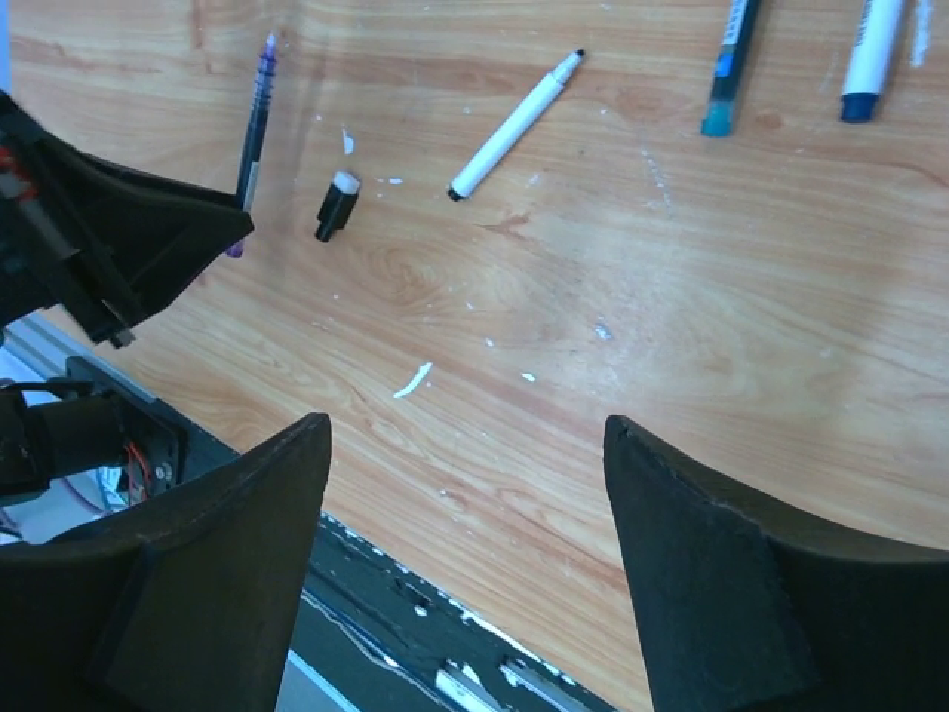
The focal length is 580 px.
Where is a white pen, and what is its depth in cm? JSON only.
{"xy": [552, 85], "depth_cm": 24.2}
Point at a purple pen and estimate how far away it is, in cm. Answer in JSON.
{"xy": [269, 58], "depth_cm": 33.0}
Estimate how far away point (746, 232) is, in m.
0.212
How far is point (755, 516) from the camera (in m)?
0.083
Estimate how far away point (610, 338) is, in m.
0.248
